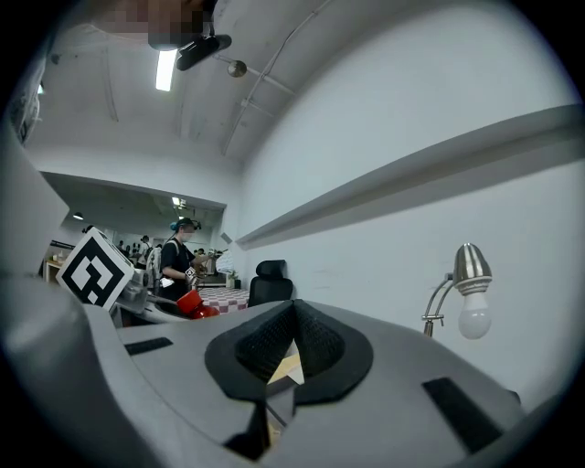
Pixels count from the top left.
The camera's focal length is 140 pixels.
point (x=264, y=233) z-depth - 1.638 m
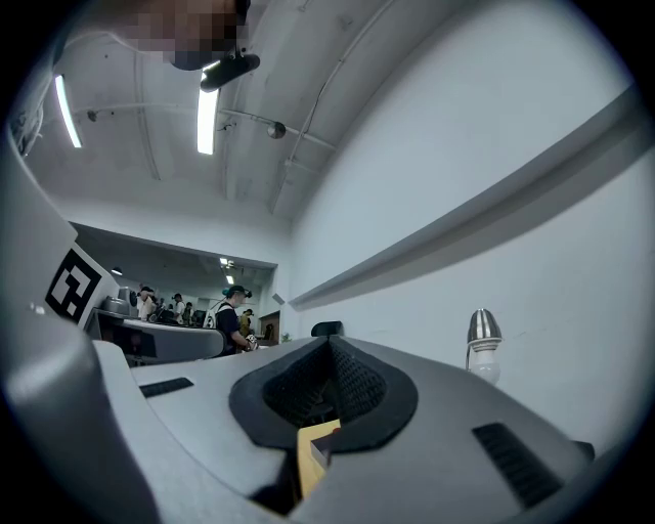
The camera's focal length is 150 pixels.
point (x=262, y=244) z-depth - 2.601 m
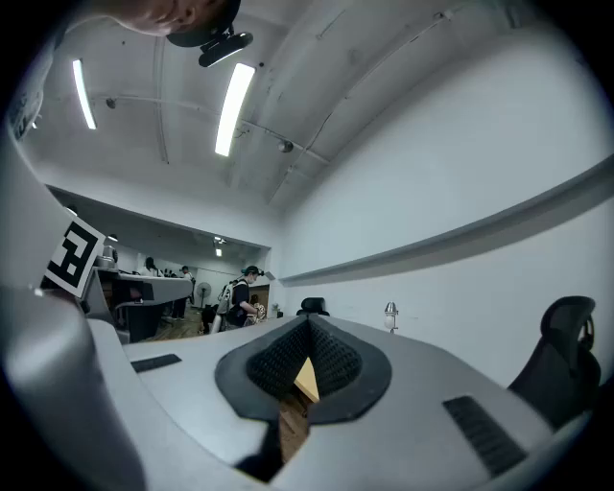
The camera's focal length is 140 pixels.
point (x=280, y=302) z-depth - 2.664 m
